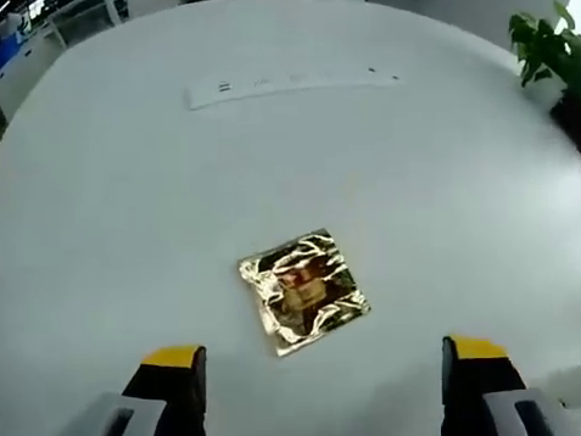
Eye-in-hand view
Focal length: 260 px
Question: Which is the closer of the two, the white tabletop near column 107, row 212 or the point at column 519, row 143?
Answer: the white tabletop near column 107, row 212

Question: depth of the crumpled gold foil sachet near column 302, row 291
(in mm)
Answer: 156 mm from the camera.

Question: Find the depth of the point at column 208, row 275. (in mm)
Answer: 159 mm from the camera.

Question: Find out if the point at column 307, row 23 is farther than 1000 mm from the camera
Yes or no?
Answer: No

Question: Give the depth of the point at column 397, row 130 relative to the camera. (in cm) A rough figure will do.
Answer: The depth is 24 cm.

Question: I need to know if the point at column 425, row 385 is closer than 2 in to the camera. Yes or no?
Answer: No

